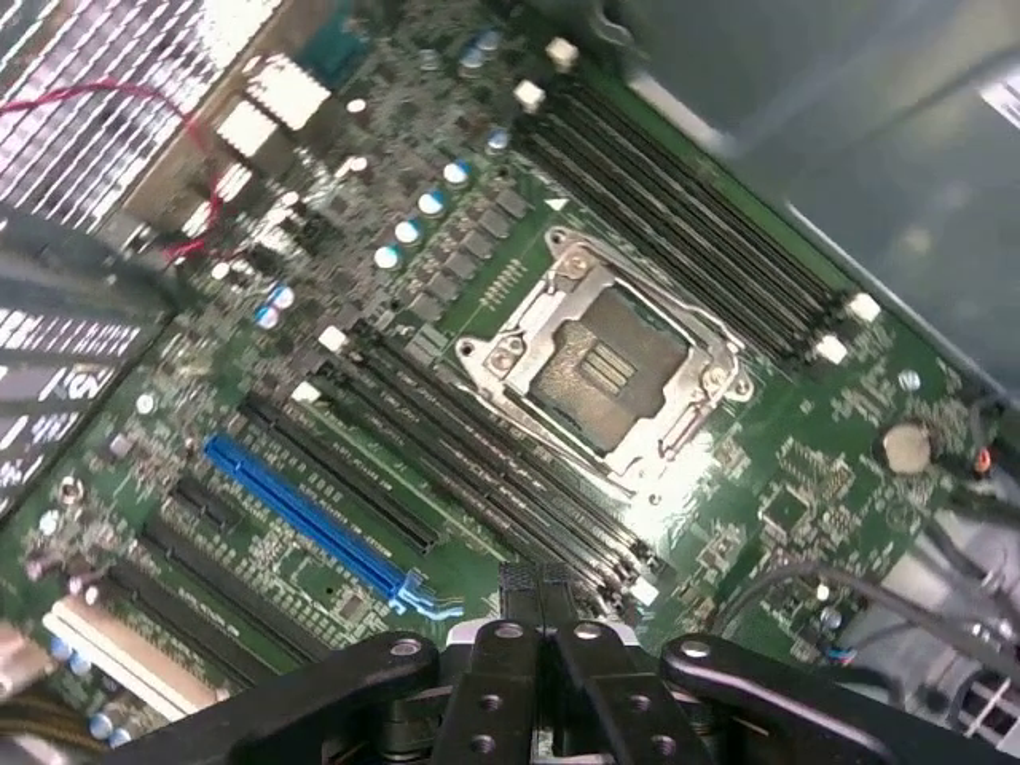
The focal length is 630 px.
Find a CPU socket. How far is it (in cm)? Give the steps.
Position in the image: (603, 365)
Endpoints: (519, 306), (700, 428)
Size in the image = √((700 − 519)² + (428 − 306)²) = 218 px
Actual size ≈ 8.5 cm
Distance from the camera = focal length × actual size / size in the image = 630 × 8.5 / 218 = 24.6 cm
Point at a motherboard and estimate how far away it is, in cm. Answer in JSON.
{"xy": [486, 327], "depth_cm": 24.5}
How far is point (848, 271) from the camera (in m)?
0.248
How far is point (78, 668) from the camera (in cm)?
23.2
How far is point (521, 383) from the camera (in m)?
0.238
